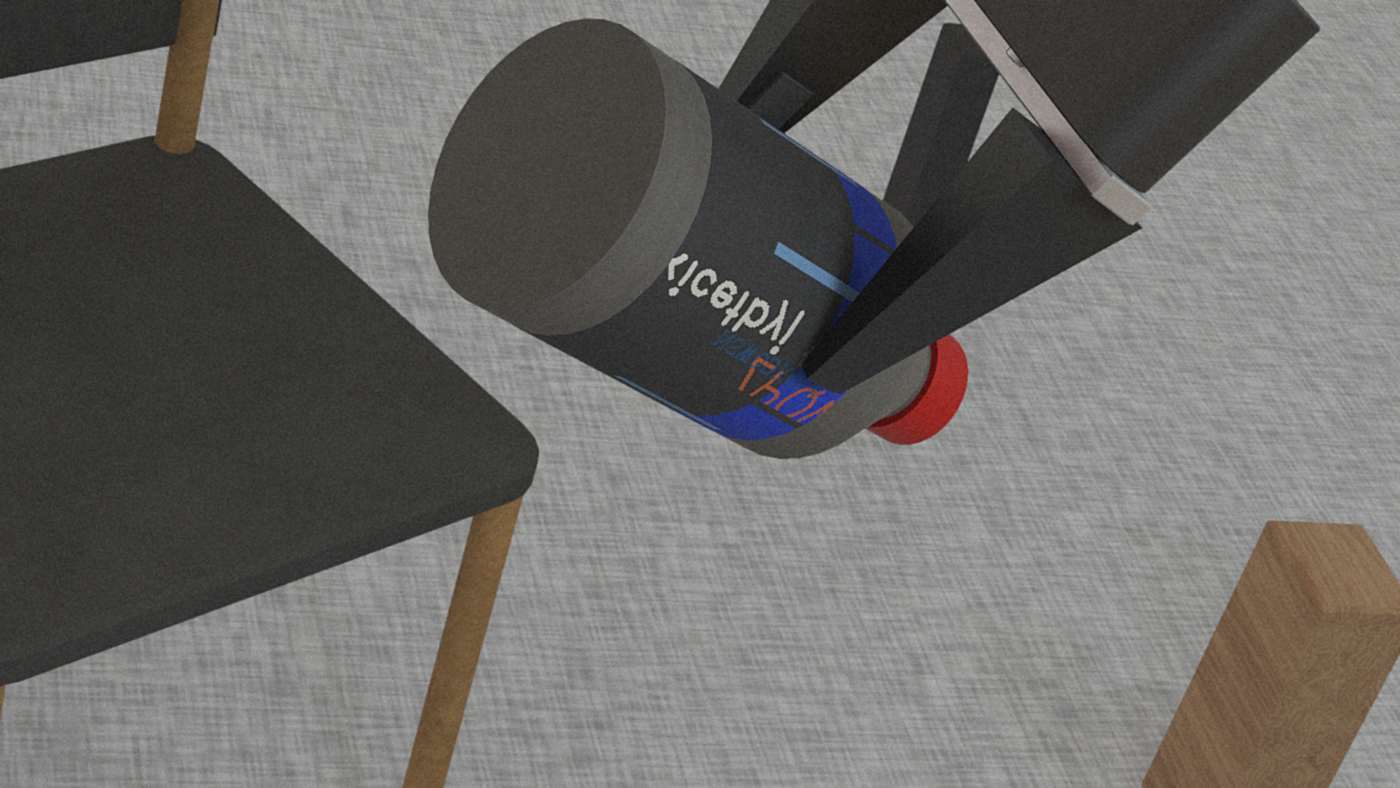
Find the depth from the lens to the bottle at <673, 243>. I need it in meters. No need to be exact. 0.5
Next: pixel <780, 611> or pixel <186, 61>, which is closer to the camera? pixel <186, 61>
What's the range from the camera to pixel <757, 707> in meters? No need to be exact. 2.3
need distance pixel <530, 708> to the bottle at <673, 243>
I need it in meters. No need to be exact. 1.7
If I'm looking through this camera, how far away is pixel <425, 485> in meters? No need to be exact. 1.7
